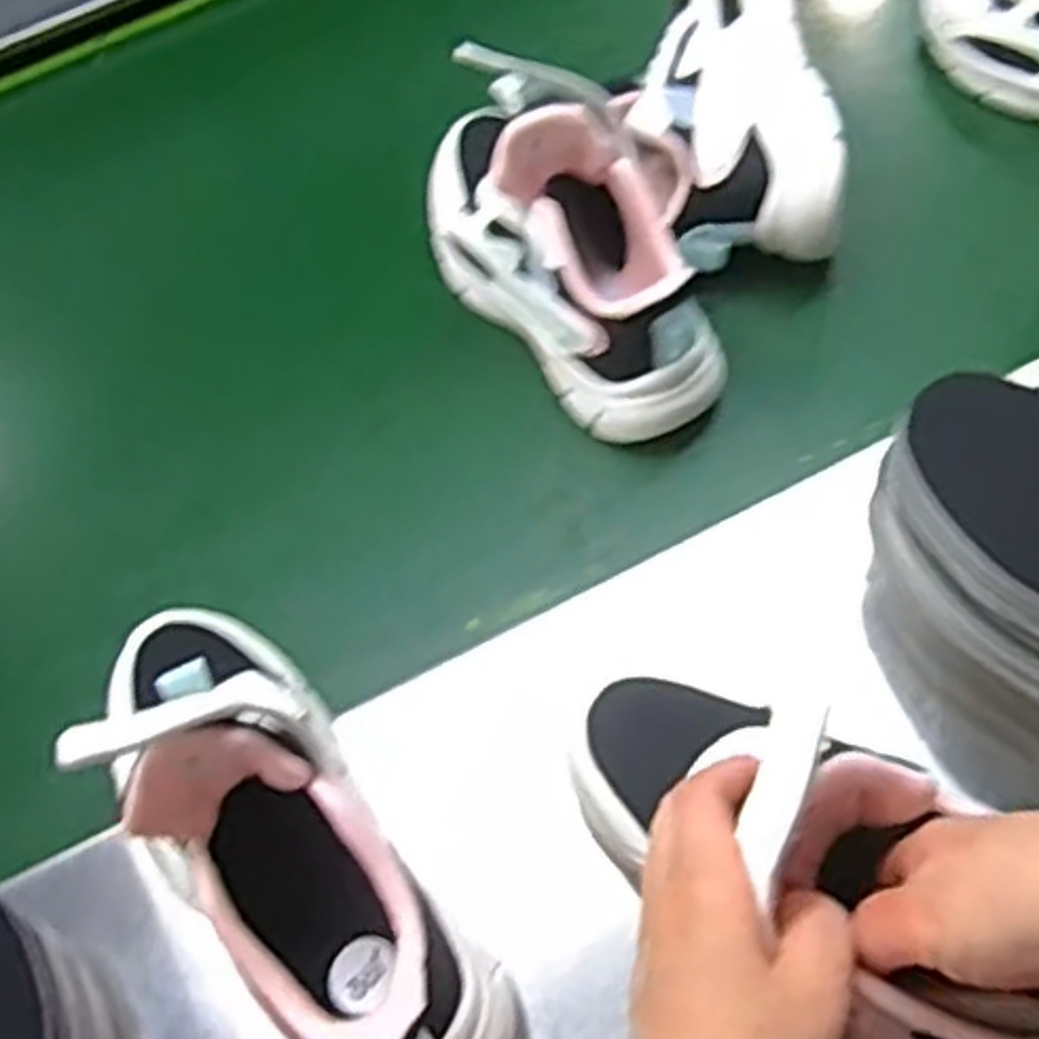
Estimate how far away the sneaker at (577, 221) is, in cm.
59.0
